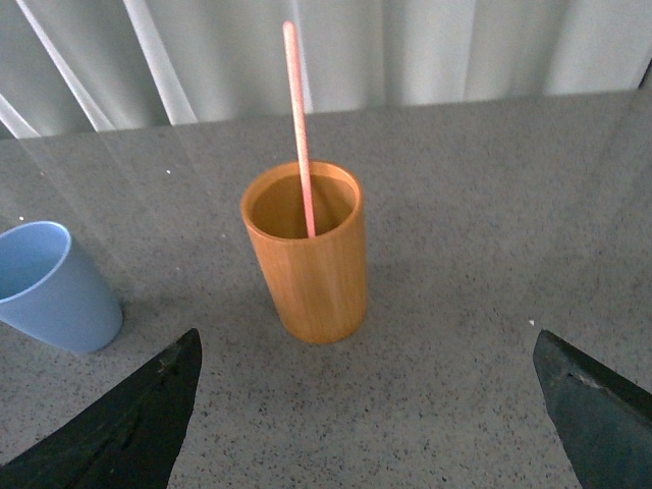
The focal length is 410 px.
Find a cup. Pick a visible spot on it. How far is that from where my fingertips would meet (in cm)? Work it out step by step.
Where the fingertips would meet: at (357, 340), depth ~ 10.0 cm
Cup: at (57, 300), depth ~ 29.1 cm
Ahead = object depth - fingertip depth = 29.1 - 10.0 = 19.1 cm
Right of the fingertips ~ -20.2 cm
Down from the fingertips ~ 1.4 cm
Total distance = sqrt(ahead**2 + right**2 + down**2) = sqrt(19.1**2 + (-20.2)**2 + 1.4**2) = 27.8 cm
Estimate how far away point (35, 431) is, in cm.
31.9
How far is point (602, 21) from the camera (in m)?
0.483
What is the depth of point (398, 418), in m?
0.295
